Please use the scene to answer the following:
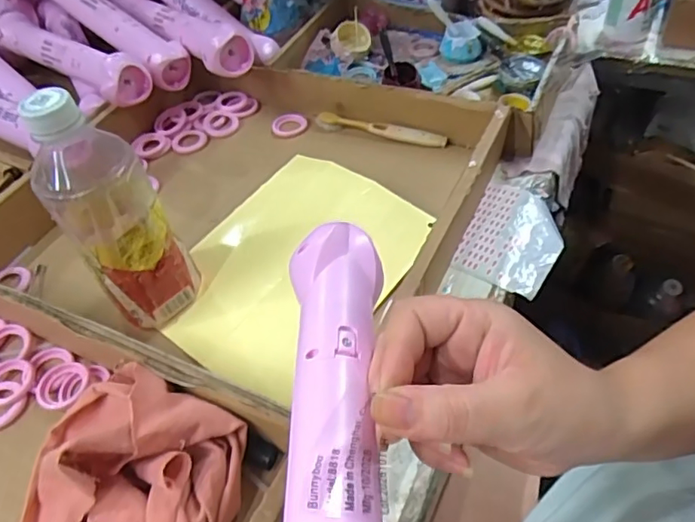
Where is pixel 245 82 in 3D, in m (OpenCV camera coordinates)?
(-0.113, -0.196, 0.605)

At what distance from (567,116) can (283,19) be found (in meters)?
0.328

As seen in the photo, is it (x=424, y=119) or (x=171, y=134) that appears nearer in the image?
(x=424, y=119)

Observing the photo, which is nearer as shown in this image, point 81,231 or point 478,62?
point 81,231

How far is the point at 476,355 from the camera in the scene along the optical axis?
23.1 centimetres

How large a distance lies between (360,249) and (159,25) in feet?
1.436

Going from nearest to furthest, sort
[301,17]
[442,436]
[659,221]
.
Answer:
[442,436], [301,17], [659,221]

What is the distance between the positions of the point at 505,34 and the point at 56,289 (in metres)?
0.535

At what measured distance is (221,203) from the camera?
1.690 feet

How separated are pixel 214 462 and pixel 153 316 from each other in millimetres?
139

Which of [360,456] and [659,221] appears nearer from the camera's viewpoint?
[360,456]

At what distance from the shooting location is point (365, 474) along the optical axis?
0.205 meters

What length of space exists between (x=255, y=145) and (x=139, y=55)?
0.152 meters

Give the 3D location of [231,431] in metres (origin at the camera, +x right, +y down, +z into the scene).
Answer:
(-0.070, 0.102, 0.329)

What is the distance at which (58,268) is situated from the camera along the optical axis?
479 millimetres

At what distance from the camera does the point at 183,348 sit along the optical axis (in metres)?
0.418

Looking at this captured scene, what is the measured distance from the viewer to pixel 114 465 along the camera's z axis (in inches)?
12.51

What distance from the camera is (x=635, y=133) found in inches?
34.77

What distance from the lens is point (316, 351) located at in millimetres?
242

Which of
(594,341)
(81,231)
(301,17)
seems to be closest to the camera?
(81,231)

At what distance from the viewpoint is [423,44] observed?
0.671 m

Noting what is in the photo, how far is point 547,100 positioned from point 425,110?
0.371ft

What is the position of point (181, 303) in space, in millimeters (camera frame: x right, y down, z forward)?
(-130, 33, 429)
